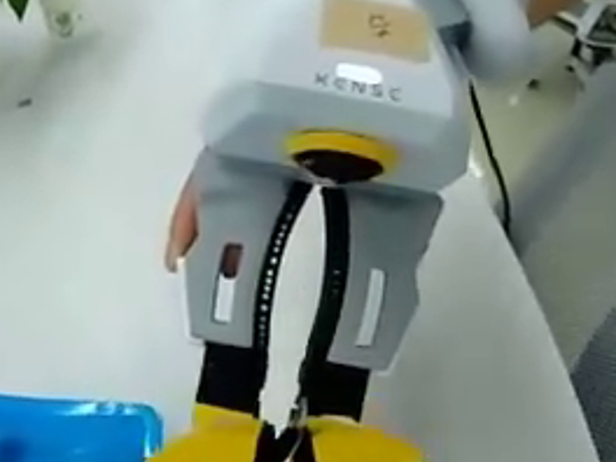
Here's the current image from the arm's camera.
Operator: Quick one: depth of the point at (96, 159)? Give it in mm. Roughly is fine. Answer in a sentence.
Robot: From where the picture was taken, the point at (96, 159) is about 436 mm away.
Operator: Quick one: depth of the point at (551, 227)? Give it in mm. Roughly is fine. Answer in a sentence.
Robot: From where the picture was taken, the point at (551, 227) is about 363 mm away.
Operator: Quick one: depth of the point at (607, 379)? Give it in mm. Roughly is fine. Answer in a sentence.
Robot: From where the picture was taken, the point at (607, 379) is about 295 mm away.
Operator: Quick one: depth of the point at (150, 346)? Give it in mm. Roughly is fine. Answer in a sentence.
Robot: From where the picture was taken, the point at (150, 346) is about 299 mm away.
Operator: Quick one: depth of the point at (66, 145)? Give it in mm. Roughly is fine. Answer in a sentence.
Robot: From where the picture was taken, the point at (66, 145) is about 452 mm away.
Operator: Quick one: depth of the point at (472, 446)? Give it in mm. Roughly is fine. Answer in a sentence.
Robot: From where the picture was taken, the point at (472, 446) is about 258 mm away.
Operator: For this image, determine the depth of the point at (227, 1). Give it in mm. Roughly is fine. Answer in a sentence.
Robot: From where the picture was taken, the point at (227, 1) is about 775 mm away.
